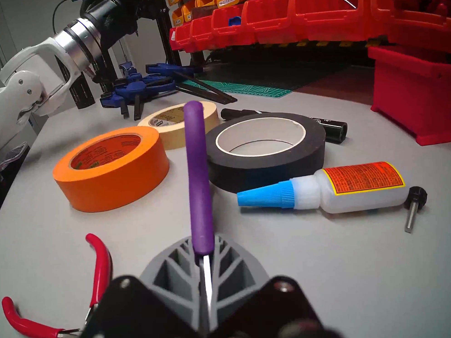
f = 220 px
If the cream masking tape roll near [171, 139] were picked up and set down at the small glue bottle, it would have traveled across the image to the right.
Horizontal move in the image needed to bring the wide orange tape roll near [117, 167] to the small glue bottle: right.
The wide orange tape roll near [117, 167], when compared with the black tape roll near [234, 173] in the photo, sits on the left.
